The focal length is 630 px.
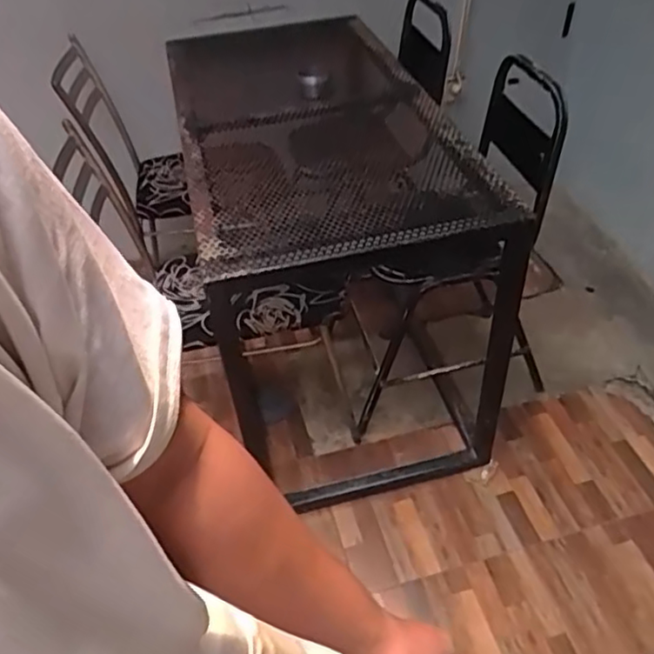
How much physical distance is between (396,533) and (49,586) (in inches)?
50.66

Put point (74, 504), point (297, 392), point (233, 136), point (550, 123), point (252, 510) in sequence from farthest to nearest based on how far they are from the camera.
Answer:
1. point (297, 392)
2. point (233, 136)
3. point (550, 123)
4. point (252, 510)
5. point (74, 504)

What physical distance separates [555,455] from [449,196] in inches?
28.28

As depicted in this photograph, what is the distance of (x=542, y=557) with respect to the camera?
1.399 metres

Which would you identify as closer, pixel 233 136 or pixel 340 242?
pixel 340 242

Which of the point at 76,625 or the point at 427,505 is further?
the point at 427,505

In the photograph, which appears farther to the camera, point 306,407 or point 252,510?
point 306,407

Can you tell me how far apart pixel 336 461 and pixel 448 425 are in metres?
0.315

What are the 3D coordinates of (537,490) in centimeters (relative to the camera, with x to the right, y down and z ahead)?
(51.1, 39.7, 153.1)

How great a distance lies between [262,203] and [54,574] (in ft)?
4.881

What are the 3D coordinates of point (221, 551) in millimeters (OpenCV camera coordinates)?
(-68, 145, 405)

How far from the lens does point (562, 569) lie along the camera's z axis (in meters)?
1.383

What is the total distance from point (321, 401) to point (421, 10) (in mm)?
1142

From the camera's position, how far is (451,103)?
2300 millimetres

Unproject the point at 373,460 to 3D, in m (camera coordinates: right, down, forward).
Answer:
(0.119, 0.340, 1.604)

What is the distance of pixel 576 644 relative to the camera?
128.0 centimetres

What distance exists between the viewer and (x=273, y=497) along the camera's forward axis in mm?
443

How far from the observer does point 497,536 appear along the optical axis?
4.723ft

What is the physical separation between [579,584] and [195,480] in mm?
1251

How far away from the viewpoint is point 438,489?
152.3cm

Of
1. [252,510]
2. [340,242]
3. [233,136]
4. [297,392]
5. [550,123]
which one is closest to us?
[252,510]

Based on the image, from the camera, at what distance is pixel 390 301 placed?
1811 millimetres

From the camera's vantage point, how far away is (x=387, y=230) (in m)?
1.092
